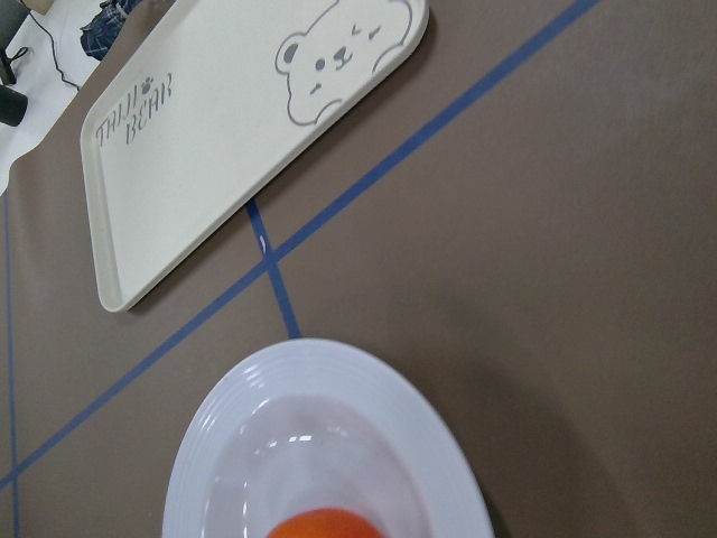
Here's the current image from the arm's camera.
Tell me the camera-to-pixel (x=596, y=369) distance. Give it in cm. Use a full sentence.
The depth of pixel (x=596, y=369) is 23.5 centimeters.
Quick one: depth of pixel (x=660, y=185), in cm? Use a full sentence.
Pixel (x=660, y=185) lies at roughly 23.6 centimeters from the camera.
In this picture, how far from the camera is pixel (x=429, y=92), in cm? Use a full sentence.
The distance between the lens and pixel (x=429, y=92) is 32.2 centimeters.
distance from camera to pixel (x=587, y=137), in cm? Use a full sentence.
From the viewpoint of this photo, pixel (x=587, y=137) is 26.0 centimeters away.
